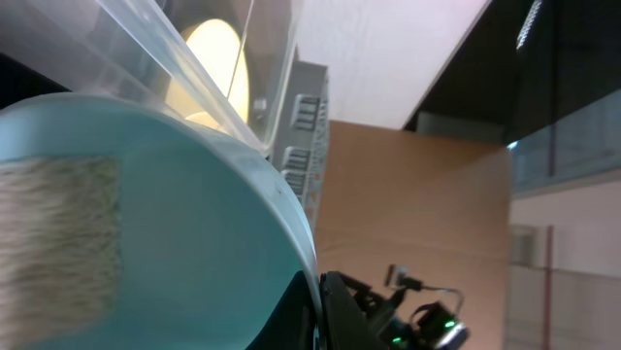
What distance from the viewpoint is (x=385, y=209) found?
3.714 ft

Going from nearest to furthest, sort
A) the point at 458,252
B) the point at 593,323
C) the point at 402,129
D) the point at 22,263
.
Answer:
the point at 22,263
the point at 458,252
the point at 402,129
the point at 593,323

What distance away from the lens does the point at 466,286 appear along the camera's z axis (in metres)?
1.073

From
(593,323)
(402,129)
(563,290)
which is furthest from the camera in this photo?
(563,290)

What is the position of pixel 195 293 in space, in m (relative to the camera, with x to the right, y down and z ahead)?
(-0.051, 0.051, 0.135)

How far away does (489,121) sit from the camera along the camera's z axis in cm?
156.4

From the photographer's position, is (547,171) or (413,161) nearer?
(413,161)

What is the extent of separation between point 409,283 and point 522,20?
883mm

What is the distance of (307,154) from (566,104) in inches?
57.45

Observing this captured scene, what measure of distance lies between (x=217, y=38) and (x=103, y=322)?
10.23 inches

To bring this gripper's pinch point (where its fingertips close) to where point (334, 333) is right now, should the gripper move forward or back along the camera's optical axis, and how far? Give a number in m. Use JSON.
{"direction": "back", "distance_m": 0.037}

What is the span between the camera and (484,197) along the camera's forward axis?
1125 mm

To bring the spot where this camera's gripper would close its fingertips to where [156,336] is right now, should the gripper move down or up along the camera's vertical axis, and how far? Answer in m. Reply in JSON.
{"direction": "down", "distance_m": 0.036}

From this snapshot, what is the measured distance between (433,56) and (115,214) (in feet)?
2.456

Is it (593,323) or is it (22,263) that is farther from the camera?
(593,323)

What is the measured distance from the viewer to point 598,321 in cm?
173.3

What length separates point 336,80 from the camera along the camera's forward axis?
0.896 m

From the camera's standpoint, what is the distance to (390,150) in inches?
46.06

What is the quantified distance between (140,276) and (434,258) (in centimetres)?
111.2

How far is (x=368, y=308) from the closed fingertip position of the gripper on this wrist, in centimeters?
44.8

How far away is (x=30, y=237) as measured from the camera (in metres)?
0.110

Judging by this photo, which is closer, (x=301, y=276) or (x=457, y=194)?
(x=301, y=276)

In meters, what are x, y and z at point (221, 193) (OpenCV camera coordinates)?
(-0.036, 0.007, 0.123)

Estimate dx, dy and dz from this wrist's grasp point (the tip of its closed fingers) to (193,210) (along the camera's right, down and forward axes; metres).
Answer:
(-0.047, -0.020, 0.032)

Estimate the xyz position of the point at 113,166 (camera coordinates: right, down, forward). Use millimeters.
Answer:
(-76, -3, 118)

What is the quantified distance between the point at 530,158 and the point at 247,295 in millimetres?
2464

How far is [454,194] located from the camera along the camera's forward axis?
1131mm
